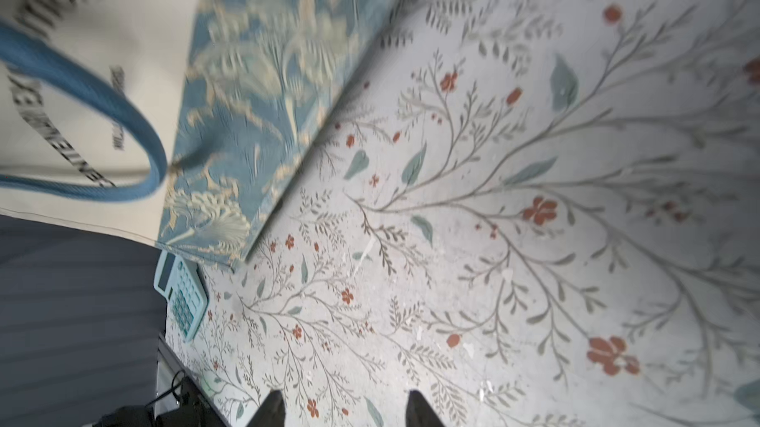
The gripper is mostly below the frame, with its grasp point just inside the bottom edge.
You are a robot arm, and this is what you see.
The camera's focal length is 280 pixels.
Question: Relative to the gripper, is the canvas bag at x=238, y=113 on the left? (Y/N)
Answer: Y

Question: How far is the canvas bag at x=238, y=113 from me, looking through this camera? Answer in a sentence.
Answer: The photo places the canvas bag at x=238, y=113 at a depth of 22.8 cm.

